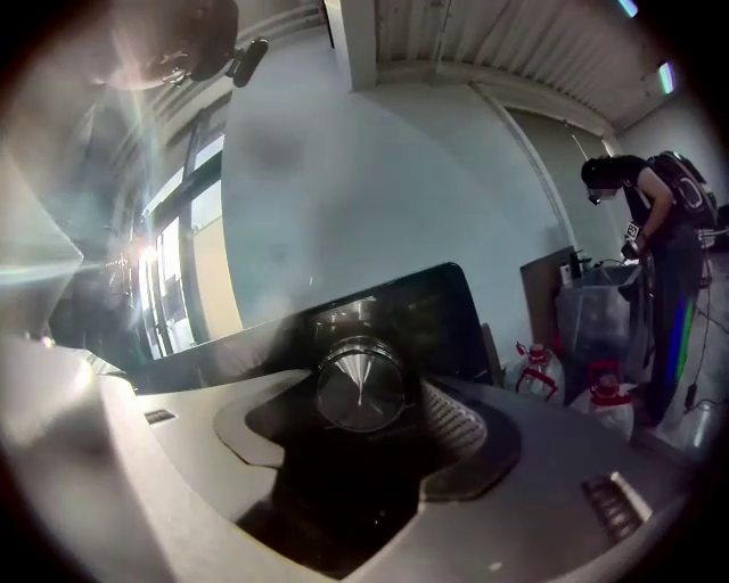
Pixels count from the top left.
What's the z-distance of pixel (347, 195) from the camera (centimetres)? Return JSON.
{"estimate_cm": 89.5}
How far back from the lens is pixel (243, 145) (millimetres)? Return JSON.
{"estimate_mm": 953}
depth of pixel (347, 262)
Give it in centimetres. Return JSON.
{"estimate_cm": 88.9}
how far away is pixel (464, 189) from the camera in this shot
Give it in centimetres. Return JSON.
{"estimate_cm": 86.4}
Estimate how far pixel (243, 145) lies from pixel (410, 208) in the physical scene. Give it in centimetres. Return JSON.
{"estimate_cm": 140.1}
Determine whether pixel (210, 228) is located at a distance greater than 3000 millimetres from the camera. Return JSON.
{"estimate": false}
